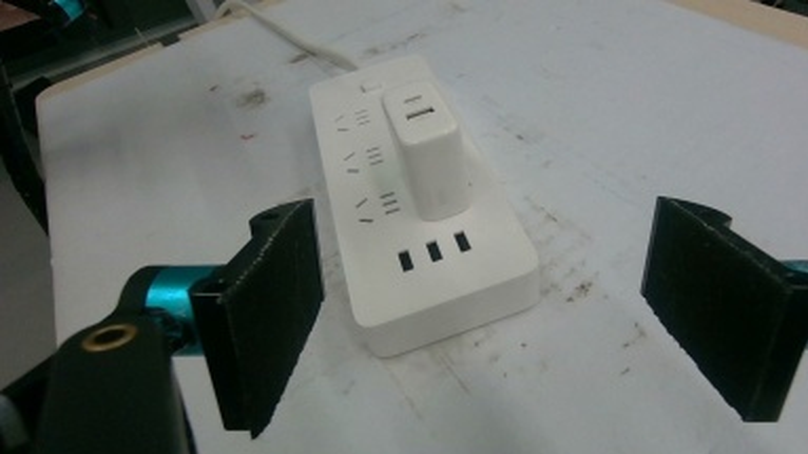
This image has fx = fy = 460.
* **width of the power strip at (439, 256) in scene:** 8.5 centimetres
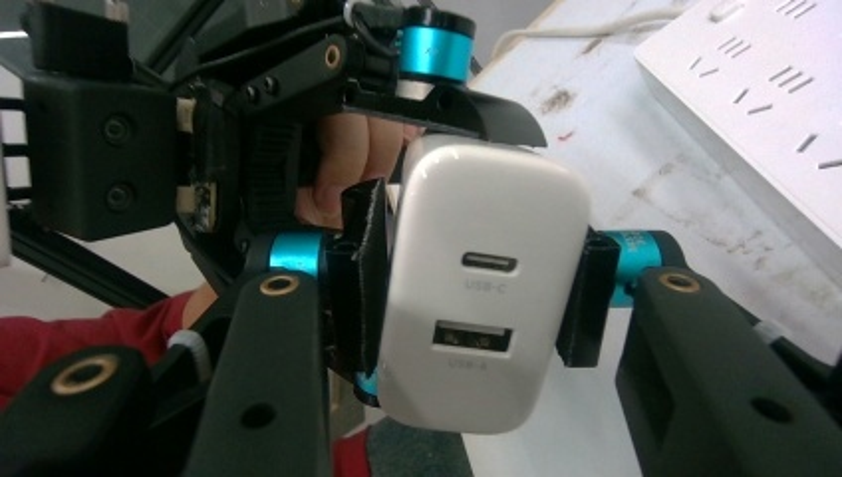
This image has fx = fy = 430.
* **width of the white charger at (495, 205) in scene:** 3.3 centimetres
